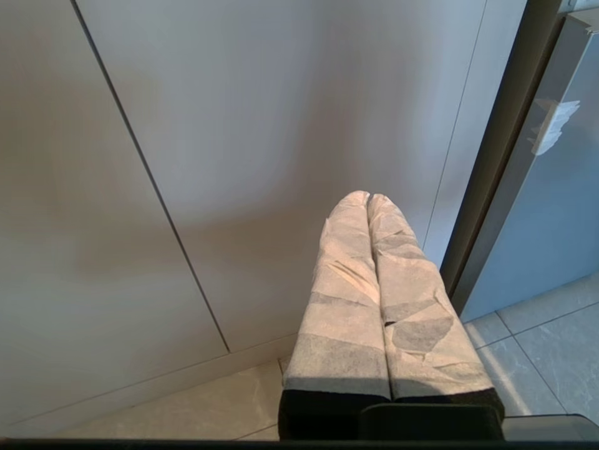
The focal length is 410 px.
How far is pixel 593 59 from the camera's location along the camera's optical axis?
0.513 metres

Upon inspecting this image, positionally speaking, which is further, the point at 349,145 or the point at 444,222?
the point at 444,222

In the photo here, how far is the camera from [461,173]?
731 mm

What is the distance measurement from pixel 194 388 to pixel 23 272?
1.787 ft

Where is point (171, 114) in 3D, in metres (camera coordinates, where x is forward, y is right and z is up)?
(0.468, -0.142, 0.123)

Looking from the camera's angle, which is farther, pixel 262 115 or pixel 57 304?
pixel 57 304

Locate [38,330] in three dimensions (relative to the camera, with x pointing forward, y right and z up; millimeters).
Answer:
(643, -391, -158)

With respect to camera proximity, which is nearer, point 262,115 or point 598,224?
point 262,115

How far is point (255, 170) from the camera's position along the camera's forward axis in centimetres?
56.6

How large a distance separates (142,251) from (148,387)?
1.472 ft

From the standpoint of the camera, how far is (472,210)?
0.824m

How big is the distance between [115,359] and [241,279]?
0.925 ft

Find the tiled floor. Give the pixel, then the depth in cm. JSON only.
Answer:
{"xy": [586, 338], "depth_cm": 102.0}

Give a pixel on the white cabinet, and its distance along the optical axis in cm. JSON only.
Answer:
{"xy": [181, 156], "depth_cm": 51.1}

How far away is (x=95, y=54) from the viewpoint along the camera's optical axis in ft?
1.330

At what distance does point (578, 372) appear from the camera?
96.6 centimetres

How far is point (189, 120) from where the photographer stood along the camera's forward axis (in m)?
0.481

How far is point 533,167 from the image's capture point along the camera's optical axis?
644 millimetres

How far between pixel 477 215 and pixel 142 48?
0.666 meters
